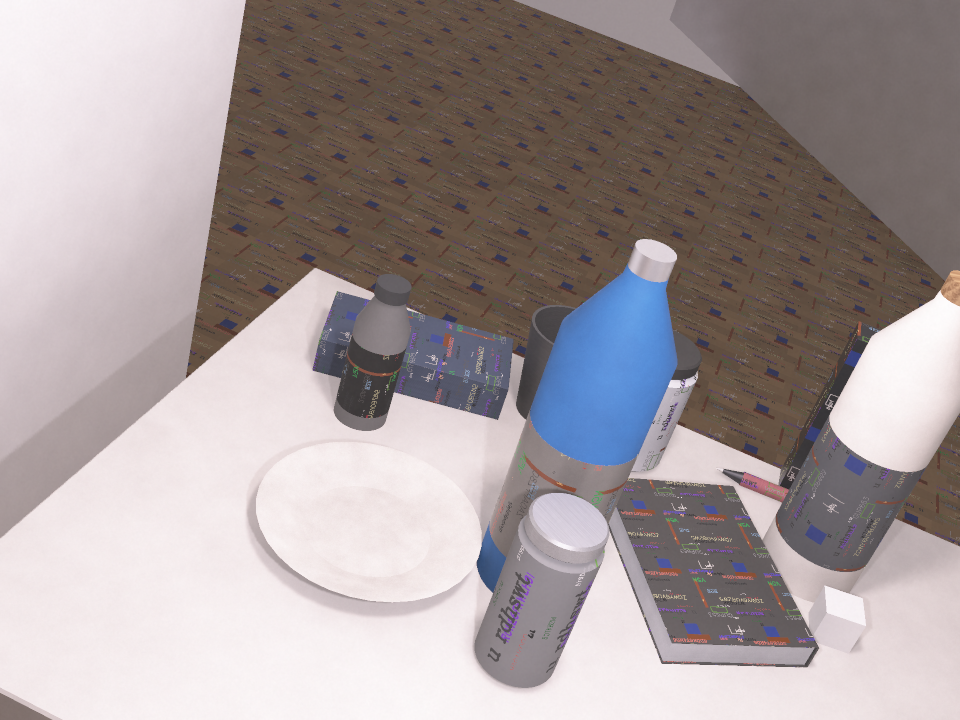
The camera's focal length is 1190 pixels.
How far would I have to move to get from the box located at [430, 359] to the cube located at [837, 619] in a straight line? 42.9 cm
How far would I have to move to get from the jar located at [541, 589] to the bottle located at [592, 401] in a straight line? 13.4 cm
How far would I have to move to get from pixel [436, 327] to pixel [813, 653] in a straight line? 46.4 cm
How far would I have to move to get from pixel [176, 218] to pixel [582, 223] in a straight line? 263.7 cm
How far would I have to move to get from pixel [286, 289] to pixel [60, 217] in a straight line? 198.9 cm
